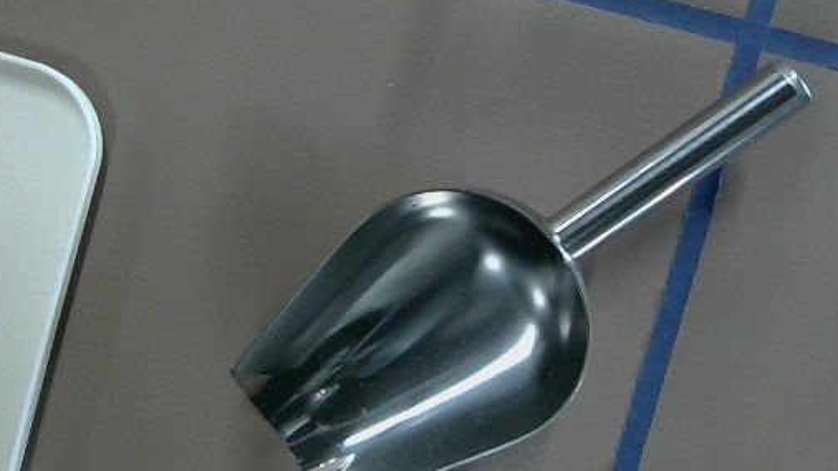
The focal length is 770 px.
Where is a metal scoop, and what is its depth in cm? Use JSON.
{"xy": [433, 344], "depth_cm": 28.4}
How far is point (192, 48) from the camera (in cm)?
31.7
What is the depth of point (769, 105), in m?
0.244
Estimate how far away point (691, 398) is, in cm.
30.4
